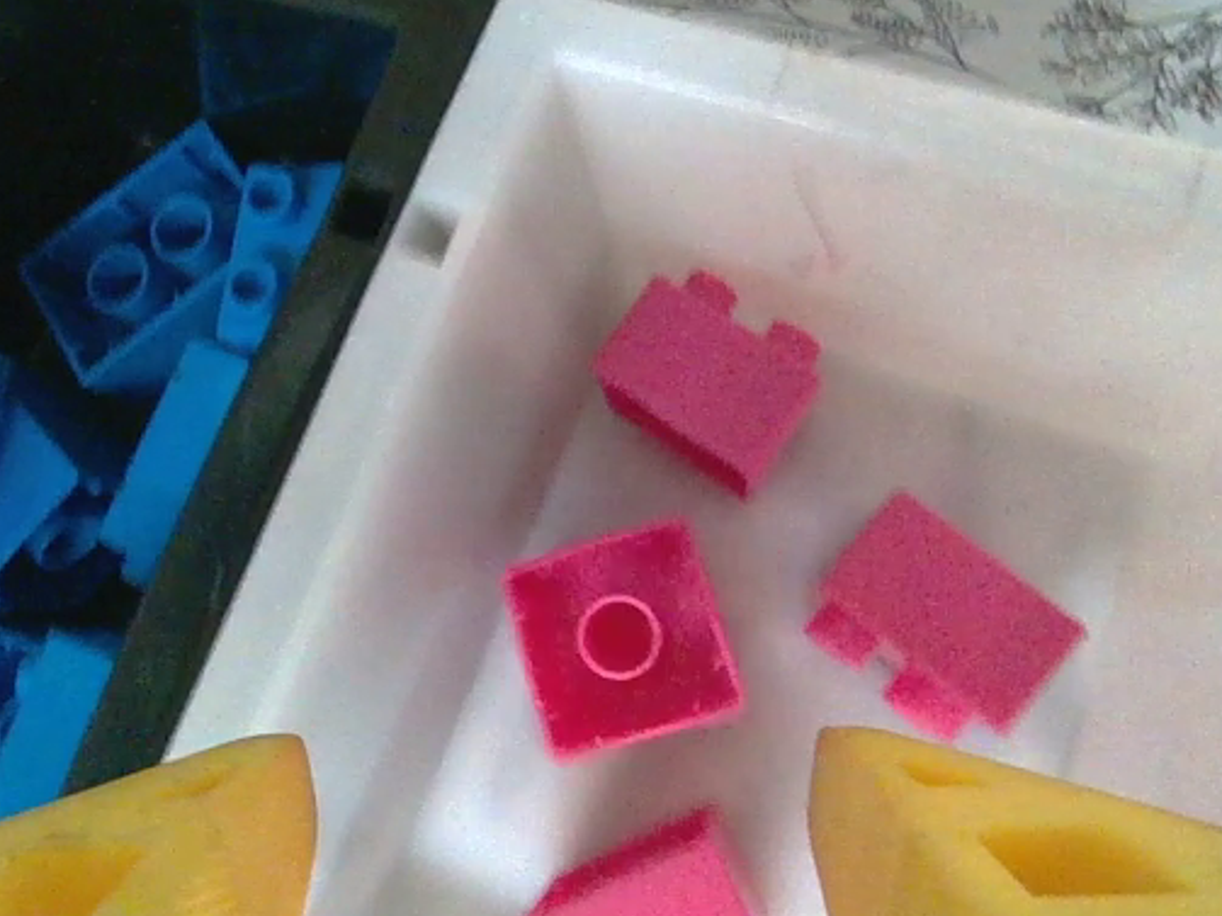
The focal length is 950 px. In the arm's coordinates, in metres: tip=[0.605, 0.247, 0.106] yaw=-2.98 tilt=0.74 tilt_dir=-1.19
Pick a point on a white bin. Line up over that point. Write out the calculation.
White bin: at (934, 129)
Spot straight below the gripper: (630, 748)
Offset right in the picture: about 0.043 m
Offset up in the picture: about 0.068 m
Picture right, in the arm's axes = (cos(yaw), sin(yaw)) = (cos(-2.98), sin(-2.98)) = (-0.987, -0.161)
Picture up, in the arm's axes = (-sin(yaw), cos(yaw)) = (0.161, -0.987)
Move = offset right * picture right + offset up * picture up = 0.043 * (-0.987, -0.161) + 0.068 * (0.161, -0.987) = (-0.031, -0.074) m
Target = tip + move = (0.605, 0.247) + (-0.031, -0.074) = (0.574, 0.173) m
Length of the move = sqrt((-0.031)^2 + (-0.074)^2) = 0.080 m
Lined up already (within 0.02 m)? 0.080 >= 0.02, so no
